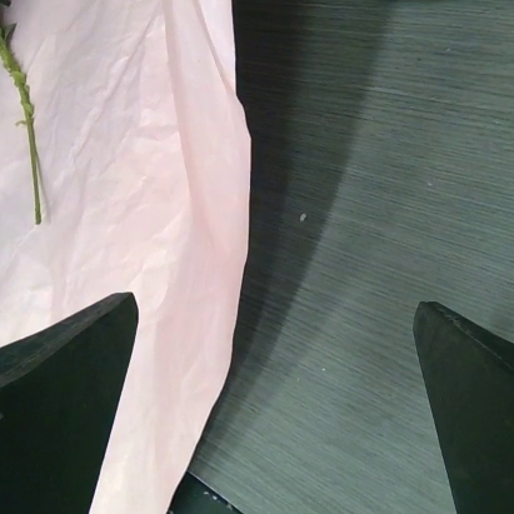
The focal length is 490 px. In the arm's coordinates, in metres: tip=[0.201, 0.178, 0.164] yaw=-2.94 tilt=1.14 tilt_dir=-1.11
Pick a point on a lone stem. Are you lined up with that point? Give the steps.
Lone stem: at (33, 149)
Spot straight below the gripper: (404, 328)
Gap right in the picture ≈ -0.338 m
Gap up in the picture ≈ 0.170 m
Picture right, in the arm's axes = (cos(yaw), sin(yaw)) = (cos(-2.94), sin(-2.94)) = (-0.980, -0.200)
Picture up, in the arm's axes = (-sin(yaw), cos(yaw)) = (0.200, -0.980)
Move = gap right · picture right + gap up · picture up = -0.338 · (-0.980, -0.200) + 0.170 · (0.200, -0.980) = (0.365, -0.099) m
Target = tip + move = (0.201, 0.178) + (0.365, -0.099) = (0.566, 0.079) m
Distance to move = √(0.365² + (-0.099)²) = 0.378 m
Lined up (within 0.02 m)? 0.378 ≥ 0.02, so no
